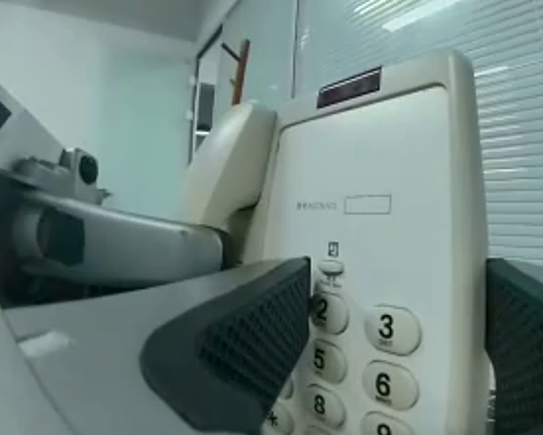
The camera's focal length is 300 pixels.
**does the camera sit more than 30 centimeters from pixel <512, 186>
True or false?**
True

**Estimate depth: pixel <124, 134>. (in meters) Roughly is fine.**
It's 3.04 meters away.

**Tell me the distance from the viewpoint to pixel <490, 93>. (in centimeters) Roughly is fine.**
The camera is 49 centimeters from pixel <490, 93>.

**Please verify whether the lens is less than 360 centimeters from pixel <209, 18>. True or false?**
True

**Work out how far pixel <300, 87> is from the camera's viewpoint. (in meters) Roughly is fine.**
Depth: 1.23 meters.

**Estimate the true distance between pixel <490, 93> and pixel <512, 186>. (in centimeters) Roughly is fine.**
22 centimeters

